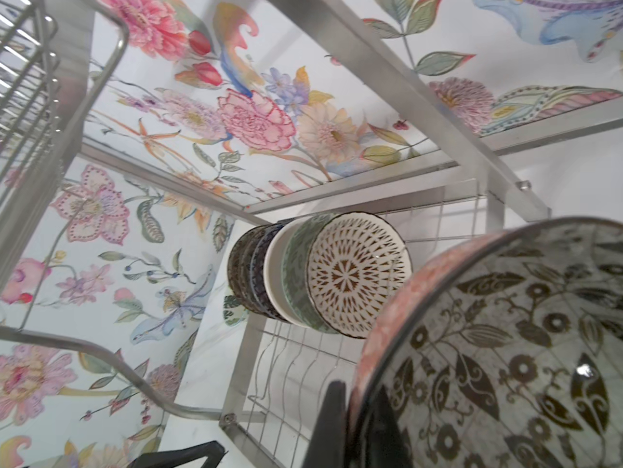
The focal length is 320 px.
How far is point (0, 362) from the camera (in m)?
0.638
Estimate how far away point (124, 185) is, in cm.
78.9
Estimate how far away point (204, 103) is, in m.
0.507
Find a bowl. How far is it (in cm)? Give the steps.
Position in the image: (359, 265)
Opposite edges: (320, 315), (387, 222)
Size in pixels = √((387 - 320)² + (315 - 222)²) = 115 px
Real size ≈ 10.5 cm
Distance from the camera = focal length × real size / size in pixels = 320 × 10.5 / 115 = 29.2 cm
